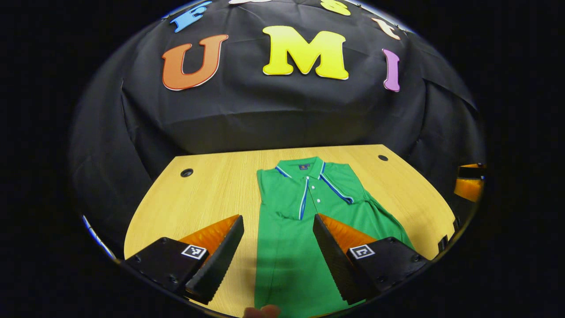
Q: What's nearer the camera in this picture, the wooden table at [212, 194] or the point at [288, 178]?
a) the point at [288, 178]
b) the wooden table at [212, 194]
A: b
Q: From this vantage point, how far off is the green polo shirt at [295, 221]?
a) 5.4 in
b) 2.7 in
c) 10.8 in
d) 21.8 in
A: c
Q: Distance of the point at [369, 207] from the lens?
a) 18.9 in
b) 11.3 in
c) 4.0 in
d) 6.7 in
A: b
